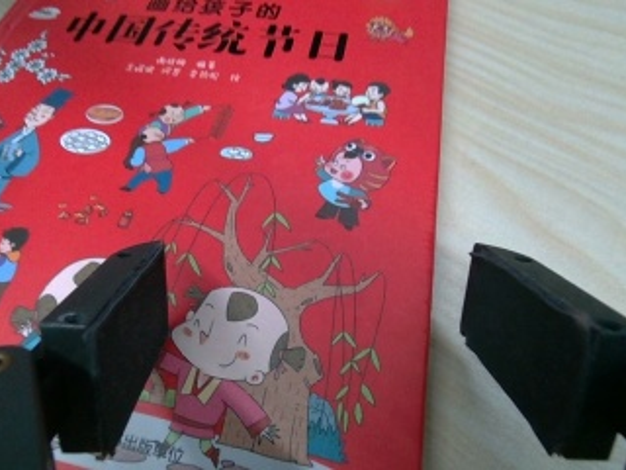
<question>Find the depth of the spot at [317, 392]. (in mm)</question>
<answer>83mm.</answer>
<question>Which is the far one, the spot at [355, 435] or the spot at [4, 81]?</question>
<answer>The spot at [4, 81].</answer>
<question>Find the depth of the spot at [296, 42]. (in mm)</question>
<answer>148mm.</answer>
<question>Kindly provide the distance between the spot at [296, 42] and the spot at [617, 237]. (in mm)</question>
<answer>116mm.</answer>
